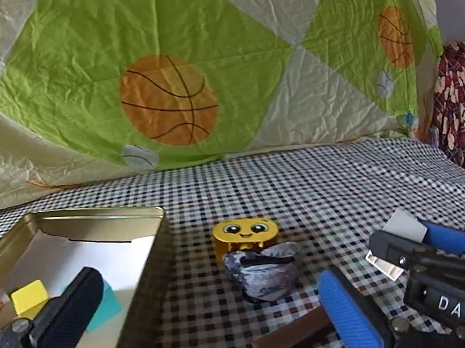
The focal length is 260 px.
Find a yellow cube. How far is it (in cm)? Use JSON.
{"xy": [28, 298], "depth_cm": 14.8}
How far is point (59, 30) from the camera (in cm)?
29.1
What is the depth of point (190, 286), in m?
0.23
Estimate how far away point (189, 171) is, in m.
0.46
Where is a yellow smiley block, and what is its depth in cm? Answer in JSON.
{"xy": [251, 233], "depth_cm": 23.8}
